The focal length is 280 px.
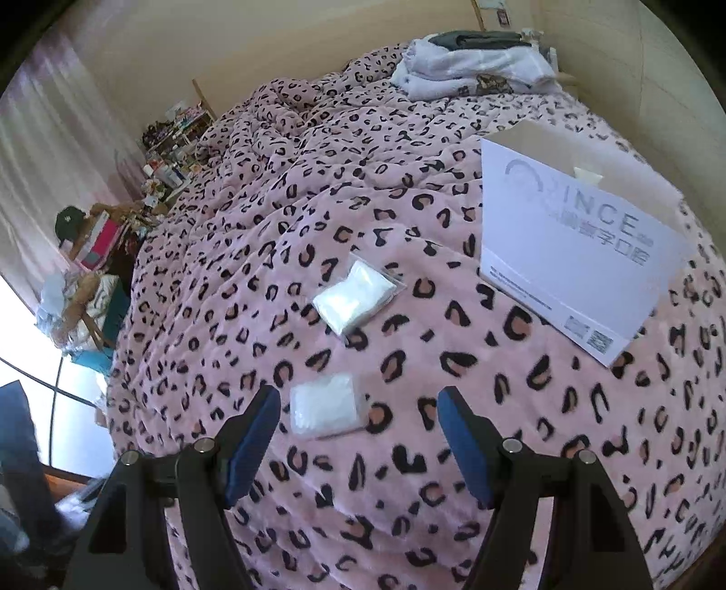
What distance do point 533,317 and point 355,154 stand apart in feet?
1.660

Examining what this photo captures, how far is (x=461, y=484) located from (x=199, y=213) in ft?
2.883

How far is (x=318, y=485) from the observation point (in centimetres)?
28.1

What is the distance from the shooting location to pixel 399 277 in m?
0.361

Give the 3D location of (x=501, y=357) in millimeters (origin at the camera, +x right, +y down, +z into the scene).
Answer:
(153, 47, 267)

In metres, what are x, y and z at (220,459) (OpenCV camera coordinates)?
(-0.042, 0.044, 0.069)

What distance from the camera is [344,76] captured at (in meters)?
0.745

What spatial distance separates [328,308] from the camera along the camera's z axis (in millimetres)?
345

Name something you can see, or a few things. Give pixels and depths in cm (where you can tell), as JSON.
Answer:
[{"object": "white open-topped box marked JINCE", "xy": [576, 254], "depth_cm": 17.2}, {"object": "dark cap", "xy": [71, 220]}]

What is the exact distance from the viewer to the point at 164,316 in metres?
0.550

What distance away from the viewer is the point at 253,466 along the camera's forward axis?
0.082m

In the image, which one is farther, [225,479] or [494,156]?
[494,156]

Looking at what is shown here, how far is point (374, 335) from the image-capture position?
1.108 feet

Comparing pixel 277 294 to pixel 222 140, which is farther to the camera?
pixel 222 140

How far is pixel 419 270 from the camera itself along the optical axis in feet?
1.154

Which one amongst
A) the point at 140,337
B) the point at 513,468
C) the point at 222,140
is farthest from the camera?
the point at 222,140

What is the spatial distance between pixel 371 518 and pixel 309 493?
8.3cm

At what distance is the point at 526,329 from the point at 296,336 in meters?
0.293
